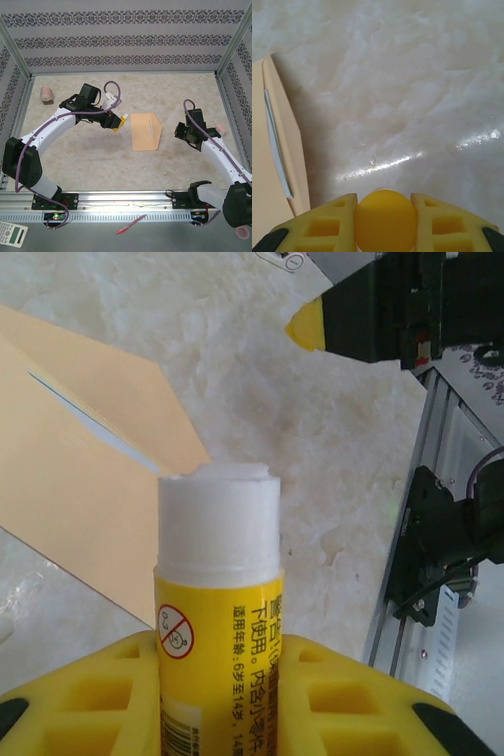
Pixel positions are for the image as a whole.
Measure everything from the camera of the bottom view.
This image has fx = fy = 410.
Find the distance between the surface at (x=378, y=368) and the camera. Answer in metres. 0.573
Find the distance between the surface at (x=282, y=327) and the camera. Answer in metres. 0.474
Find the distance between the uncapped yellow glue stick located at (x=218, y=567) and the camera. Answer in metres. 0.070
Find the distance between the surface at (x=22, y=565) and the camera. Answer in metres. 0.241
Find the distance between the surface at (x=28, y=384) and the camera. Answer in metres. 0.277
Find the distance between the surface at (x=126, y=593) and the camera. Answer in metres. 0.275
